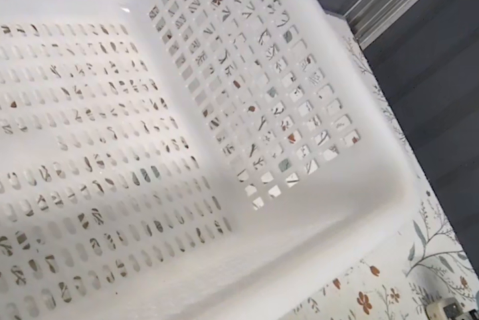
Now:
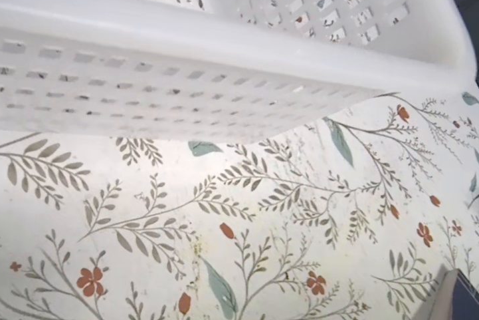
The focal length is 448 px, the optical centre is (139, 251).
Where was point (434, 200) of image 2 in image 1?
[374, 270]
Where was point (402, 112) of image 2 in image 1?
hidden
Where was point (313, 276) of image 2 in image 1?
out of view
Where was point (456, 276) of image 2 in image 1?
out of view
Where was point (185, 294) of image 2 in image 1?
out of view
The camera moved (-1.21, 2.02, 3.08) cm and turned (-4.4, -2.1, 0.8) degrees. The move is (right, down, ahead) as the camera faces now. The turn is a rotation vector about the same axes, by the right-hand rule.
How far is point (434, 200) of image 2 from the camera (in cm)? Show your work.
In image 1: (374, 270)
Lens distortion: small
With the camera's turn undone = (374, 270) rotated by (4.4, 2.1, -0.8) degrees = (395, 232)
Disparity in x = 395 − 434 = -39 px
Pixels from centre = 395 − 139 = 256 px
Depth = (focal length × move right − pixels from centre × move ahead) / disparity = (448 × (-1.21) − 256 × 3.08) / (-39) = (-542.08 − 788.48) / (-39) = -1330.56 / (-39) = 34.1 cm
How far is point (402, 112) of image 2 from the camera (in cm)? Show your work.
In image 1: hidden, so can't triangulate
Depth by eye ≈ 37.0 cm
